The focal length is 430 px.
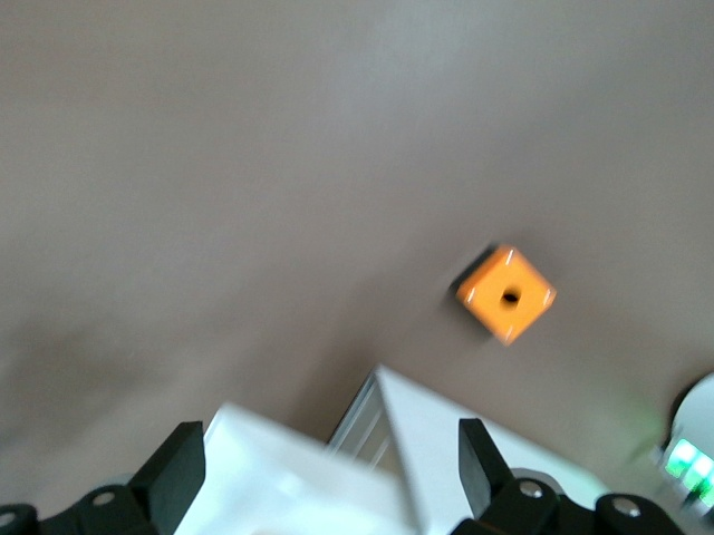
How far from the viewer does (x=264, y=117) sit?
1.569 ft

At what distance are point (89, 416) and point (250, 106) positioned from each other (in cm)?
42.9

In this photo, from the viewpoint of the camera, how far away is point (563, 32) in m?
0.48

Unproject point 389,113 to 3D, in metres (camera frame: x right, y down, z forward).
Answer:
(0.034, -0.176, 0.485)

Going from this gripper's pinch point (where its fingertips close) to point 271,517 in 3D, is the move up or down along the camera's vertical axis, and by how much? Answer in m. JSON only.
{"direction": "down", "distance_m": 0.132}

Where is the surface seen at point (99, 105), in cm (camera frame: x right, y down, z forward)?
(-28.3, -17.9, 46.5)

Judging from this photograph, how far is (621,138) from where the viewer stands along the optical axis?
1.660ft

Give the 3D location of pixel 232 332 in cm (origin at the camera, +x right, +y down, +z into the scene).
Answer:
(-15.6, 7.8, 52.8)

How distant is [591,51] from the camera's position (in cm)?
48.3

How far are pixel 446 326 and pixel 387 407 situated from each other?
5.78 inches

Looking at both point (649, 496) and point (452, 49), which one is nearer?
point (452, 49)

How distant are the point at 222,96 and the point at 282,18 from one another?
0.10m

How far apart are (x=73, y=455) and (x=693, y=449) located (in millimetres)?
797

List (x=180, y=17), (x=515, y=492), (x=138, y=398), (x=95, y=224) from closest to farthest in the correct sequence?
(x=515, y=492) < (x=180, y=17) < (x=95, y=224) < (x=138, y=398)

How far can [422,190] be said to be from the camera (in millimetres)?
505

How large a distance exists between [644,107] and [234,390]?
0.60 m

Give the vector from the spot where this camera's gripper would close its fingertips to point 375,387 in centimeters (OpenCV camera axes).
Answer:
(2.9, 8.2, 35.3)

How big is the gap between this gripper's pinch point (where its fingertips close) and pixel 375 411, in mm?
321

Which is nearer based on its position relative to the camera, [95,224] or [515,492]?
[515,492]

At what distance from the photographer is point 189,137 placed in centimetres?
47.8

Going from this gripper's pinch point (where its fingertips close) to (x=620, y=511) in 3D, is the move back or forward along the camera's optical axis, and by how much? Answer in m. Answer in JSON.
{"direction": "back", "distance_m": 0.071}

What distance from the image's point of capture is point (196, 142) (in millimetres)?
479

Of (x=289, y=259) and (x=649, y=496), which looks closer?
(x=289, y=259)

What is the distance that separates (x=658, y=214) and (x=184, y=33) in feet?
1.94

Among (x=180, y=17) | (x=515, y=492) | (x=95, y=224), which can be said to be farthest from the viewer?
(x=95, y=224)

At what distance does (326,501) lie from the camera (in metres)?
0.28

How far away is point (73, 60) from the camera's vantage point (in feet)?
1.49
